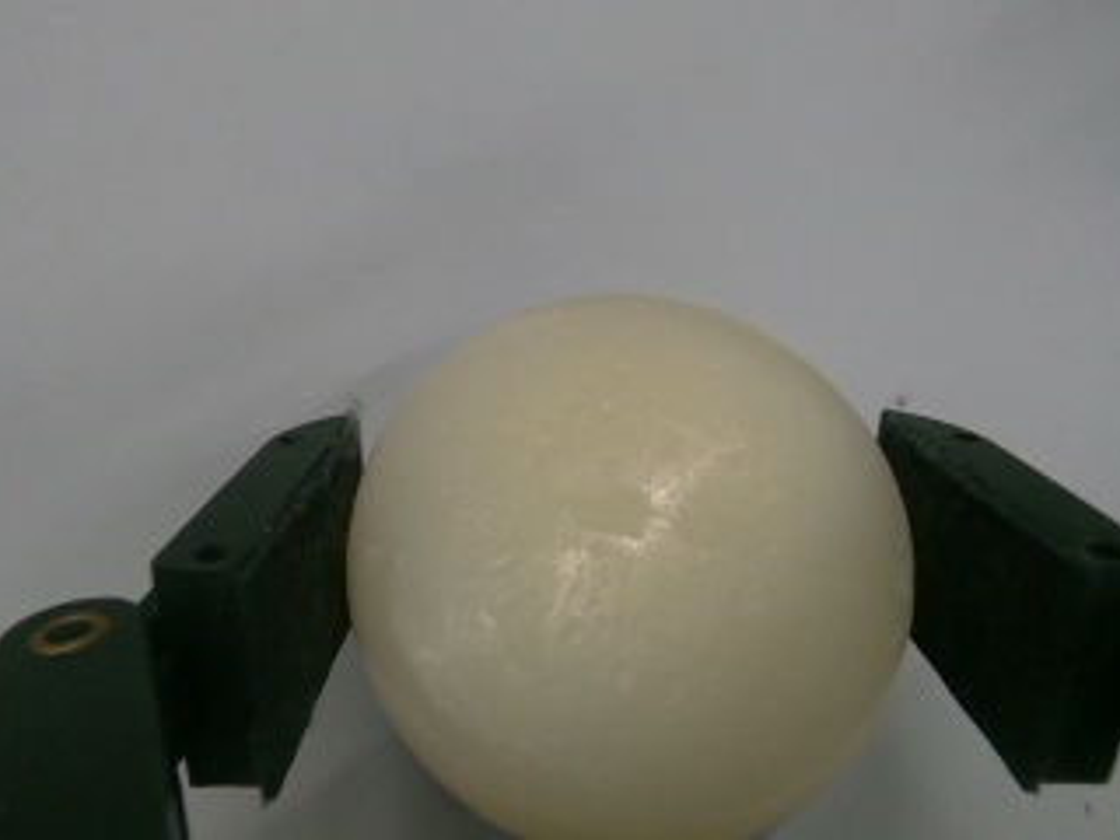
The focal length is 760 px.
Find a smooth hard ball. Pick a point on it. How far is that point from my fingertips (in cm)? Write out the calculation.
Where the fingertips would meet: pixel (608, 463), depth ≈ 11.2 cm
Smooth hard ball: pixel (628, 544), depth ≈ 7.2 cm
Forward = object depth - fingertip depth = 7.2 - 11.2 = -4.0 cm
Right of the fingertips ≈ -0.2 cm
Down from the fingertips ≈ 0.5 cm
Straight-line distance = √(forward² + right² + down²) = √((-4.0)² + (-0.2)² + 0.5²) = 4.0 cm
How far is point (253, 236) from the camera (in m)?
0.142
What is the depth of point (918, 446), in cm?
8.6
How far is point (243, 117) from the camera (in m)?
0.156
